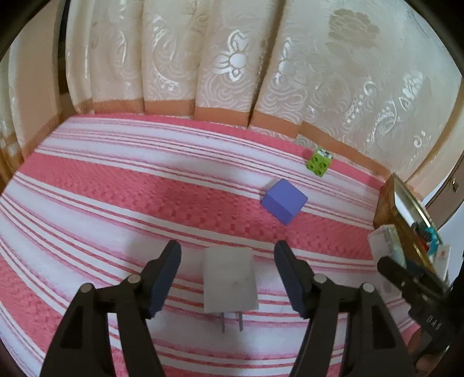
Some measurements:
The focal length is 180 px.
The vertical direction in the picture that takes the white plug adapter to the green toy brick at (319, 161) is up.
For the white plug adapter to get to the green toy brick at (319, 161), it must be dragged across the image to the right.
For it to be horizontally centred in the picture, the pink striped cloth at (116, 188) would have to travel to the right.
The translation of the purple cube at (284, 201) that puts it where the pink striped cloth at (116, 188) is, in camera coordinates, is 0.18 meters left, 0.01 meters up and 0.01 meters back.
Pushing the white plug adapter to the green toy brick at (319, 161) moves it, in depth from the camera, farther
